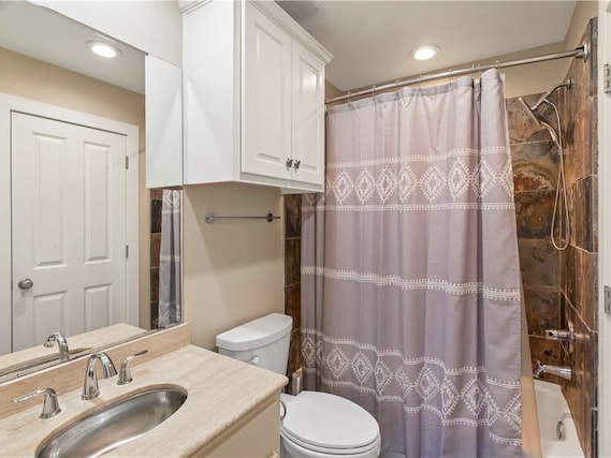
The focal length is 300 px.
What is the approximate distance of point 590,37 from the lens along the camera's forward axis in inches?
48.0

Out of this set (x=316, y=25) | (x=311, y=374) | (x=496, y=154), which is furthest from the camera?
(x=311, y=374)

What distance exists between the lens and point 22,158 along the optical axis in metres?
0.93

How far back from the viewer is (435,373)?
1569 mm

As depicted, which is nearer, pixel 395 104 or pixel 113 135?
pixel 113 135

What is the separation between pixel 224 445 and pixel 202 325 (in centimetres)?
72

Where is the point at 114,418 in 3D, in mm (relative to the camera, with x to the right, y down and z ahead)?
(-581, 580, 950)

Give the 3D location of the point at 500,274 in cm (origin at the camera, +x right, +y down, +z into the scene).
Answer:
(91, 21, 138)

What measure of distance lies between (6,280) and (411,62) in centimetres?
239

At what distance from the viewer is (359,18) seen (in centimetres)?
162

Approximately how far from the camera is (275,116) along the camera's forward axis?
141 cm

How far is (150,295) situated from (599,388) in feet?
5.97

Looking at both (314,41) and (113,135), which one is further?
(314,41)

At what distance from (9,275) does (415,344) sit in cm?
169

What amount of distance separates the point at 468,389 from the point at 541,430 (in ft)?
2.18

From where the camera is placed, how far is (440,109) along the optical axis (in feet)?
5.19

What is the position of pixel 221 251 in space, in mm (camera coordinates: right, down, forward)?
(-436, 119, 1614)

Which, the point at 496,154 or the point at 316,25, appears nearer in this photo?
the point at 496,154

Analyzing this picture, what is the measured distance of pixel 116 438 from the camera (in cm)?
93

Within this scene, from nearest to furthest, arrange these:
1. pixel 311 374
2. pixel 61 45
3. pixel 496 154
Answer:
pixel 61 45, pixel 496 154, pixel 311 374

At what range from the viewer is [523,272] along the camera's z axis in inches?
74.7

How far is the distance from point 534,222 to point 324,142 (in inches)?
55.8

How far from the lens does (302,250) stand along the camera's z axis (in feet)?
6.61
